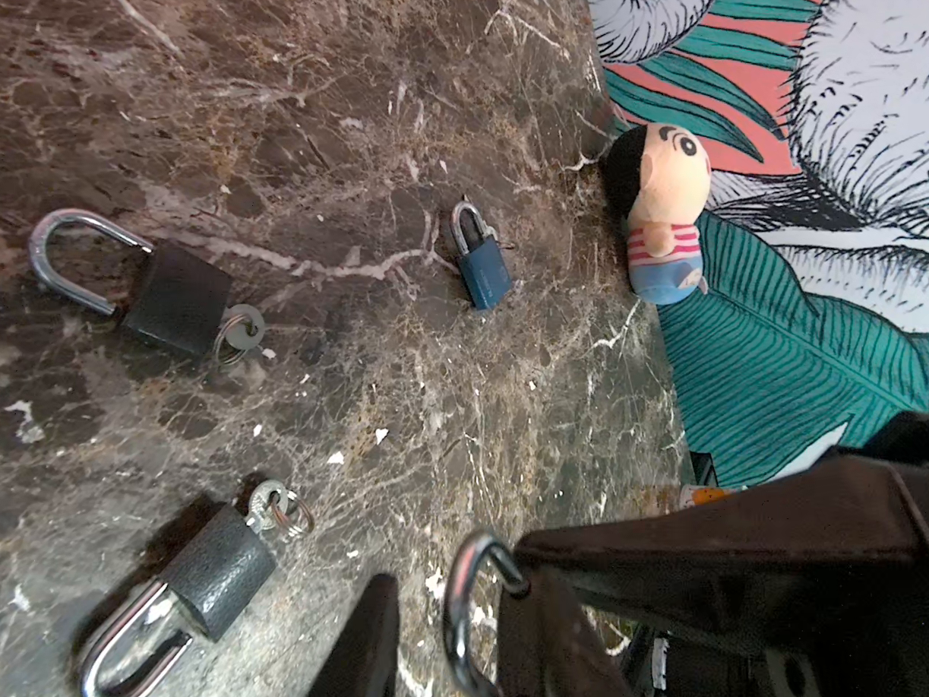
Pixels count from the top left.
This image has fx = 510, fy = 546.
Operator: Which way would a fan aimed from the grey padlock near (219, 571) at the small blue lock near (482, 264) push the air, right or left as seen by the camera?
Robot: right
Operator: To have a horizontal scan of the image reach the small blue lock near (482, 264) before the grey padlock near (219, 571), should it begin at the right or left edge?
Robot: right
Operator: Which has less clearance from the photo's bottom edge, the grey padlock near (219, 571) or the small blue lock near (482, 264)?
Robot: the grey padlock
